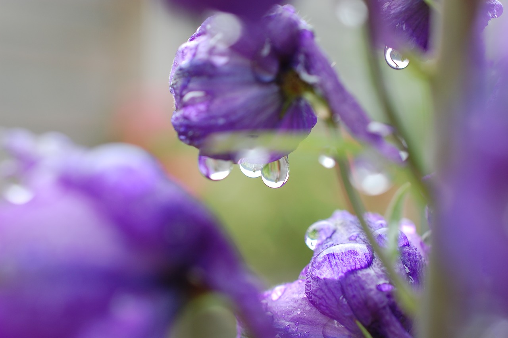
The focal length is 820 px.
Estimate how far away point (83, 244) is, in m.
0.092
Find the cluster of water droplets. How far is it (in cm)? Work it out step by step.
Location: (247, 169)
Edge pixels: (199, 167), (288, 174)
Size in the image = sqrt((288 - 199)**2 + (174 - 167)**2) = 89 px
Real size ~ 1.3 cm
Depth = focal length * real size / size in the image = 820 * 1.3 / 89 = 12.0 cm
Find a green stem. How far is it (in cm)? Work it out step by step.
Location: (397, 124)
Edge pixels: (370, 45), (428, 199)
Size in the image = sqrt((428 - 370)**2 + (199 - 45)**2) = 165 px
Real size ~ 2.1 cm
Depth = focal length * real size / size in the image = 820 * 2.1 / 165 = 10.4 cm
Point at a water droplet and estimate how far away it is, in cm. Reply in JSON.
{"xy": [340, 261], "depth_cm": 10.5}
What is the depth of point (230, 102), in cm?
10.1
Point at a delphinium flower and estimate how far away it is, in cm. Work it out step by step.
Location: (257, 92)
Edge pixels: (170, 76), (397, 151)
Size in the image = sqrt((397 - 170)**2 + (151 - 76)**2) = 239 px
Real size ~ 3.0 cm
Depth = focal length * real size / size in the image = 820 * 3.0 / 239 = 10.3 cm
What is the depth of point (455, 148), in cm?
8.9
